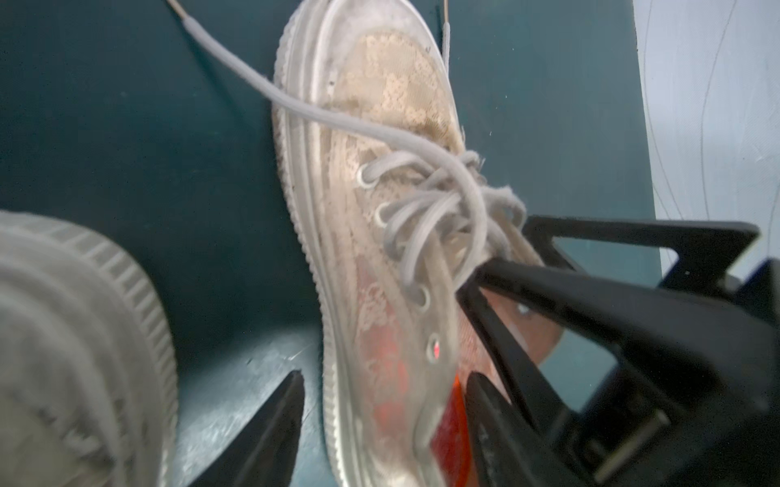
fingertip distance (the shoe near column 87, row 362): 3.4 in.
